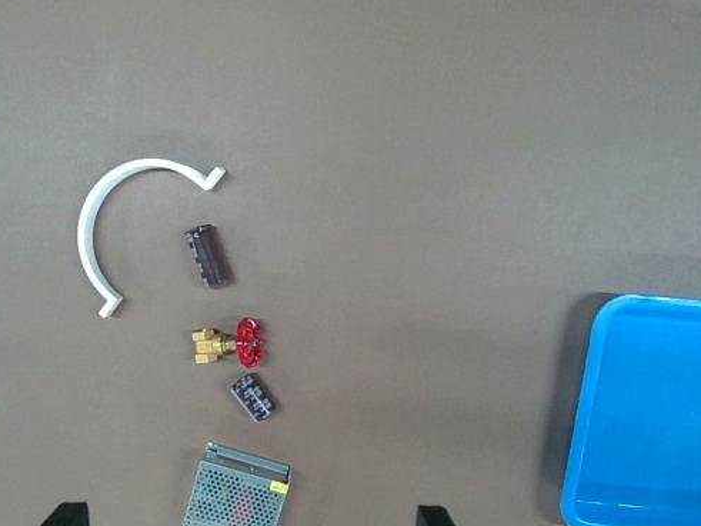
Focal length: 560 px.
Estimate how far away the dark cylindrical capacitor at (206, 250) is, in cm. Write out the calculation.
Actual span ~ 6.4 cm
Edges: (198, 226), (220, 285)
Apparent span = sqrt((220 - 198)**2 + (285 - 226)**2) = 63 px
Distance from the camera = focal length * actual span / apparent span = 560 * 6.4 / 63 = 56.9 cm
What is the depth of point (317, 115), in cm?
56.8
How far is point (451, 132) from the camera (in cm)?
56.7
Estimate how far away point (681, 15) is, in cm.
54.3
